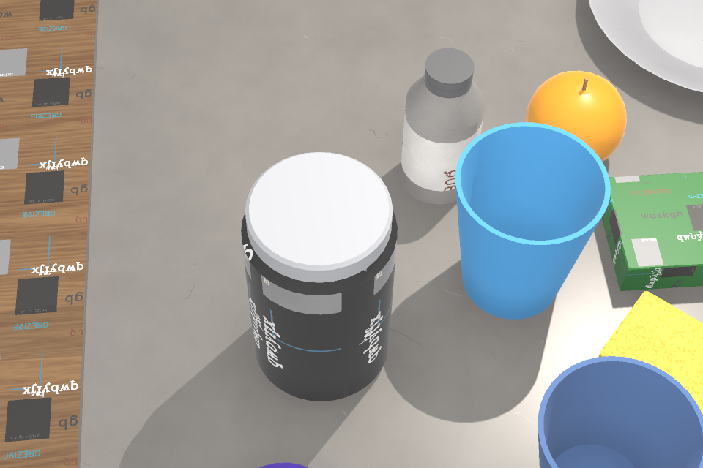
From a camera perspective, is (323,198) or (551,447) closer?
(323,198)

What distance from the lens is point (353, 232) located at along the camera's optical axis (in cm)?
58.6

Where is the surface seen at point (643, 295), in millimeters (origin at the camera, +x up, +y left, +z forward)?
(-37, -176, 693)

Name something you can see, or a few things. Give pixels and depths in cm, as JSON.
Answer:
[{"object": "bottle", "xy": [439, 125], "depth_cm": 71.5}]

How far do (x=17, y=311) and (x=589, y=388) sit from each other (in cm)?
96.2

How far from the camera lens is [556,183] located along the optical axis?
0.709 m

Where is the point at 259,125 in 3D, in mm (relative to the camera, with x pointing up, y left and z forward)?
(77, 65, 817)

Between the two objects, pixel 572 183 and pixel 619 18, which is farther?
pixel 619 18

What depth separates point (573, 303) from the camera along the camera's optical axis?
28.91 inches

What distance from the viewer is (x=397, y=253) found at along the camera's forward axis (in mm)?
755

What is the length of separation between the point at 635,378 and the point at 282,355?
0.642ft

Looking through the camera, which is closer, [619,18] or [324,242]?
[324,242]

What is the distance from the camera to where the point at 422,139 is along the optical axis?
0.729 meters

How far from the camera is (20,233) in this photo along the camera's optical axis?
1.494 m

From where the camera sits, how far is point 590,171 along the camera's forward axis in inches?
26.70

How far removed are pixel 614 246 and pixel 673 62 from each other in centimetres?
18.0

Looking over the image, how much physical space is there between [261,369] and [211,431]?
4.8 cm

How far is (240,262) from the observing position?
29.51 inches
